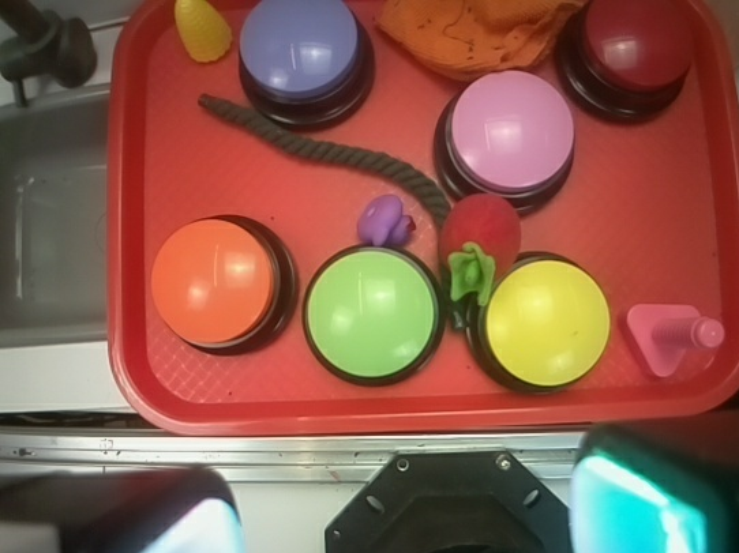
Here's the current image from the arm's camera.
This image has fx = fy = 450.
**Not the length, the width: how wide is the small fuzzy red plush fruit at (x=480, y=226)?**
Best guess: 43 millimeters.

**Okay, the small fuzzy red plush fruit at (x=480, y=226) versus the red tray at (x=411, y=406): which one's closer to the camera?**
That's the small fuzzy red plush fruit.

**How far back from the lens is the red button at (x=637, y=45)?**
Approximately 253 millimeters.

